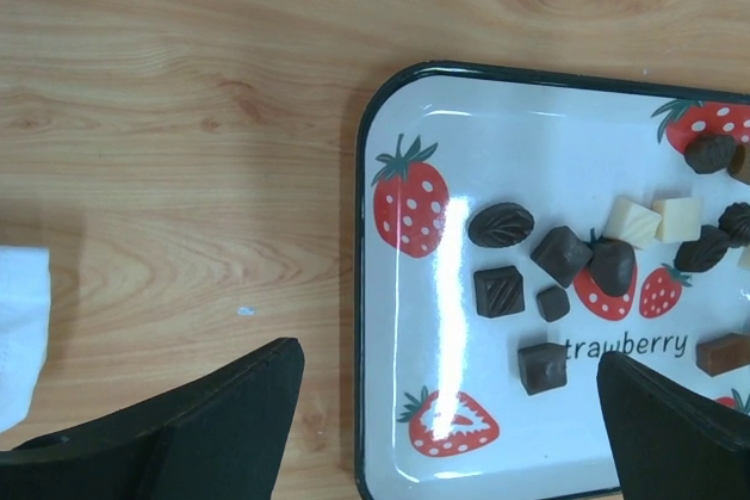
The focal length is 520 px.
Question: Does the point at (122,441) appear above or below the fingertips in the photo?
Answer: Below.

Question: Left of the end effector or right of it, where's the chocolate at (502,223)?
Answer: Right.

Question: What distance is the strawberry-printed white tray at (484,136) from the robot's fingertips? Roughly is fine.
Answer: 0.17 m.

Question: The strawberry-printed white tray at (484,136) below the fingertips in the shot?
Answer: No.

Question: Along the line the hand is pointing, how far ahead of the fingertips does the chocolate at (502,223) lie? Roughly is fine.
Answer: 0.13 m.

